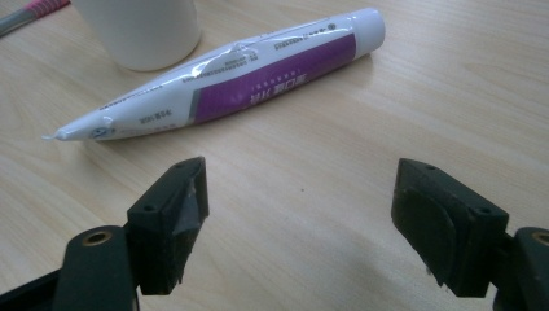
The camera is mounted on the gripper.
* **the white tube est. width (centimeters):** 3.5
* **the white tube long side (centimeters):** 18.8
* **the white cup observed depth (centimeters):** 17.2
